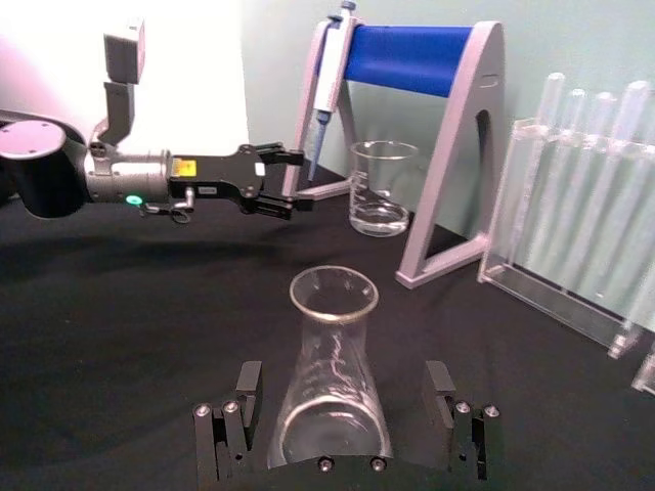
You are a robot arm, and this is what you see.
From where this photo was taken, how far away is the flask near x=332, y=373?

Looks like 8.0 in.

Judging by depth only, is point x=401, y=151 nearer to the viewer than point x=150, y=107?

Yes.

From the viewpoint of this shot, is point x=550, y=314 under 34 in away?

Yes.

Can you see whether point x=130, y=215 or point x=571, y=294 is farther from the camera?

Point x=130, y=215, it's more distant.

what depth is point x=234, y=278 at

It's about 18.7 in away.

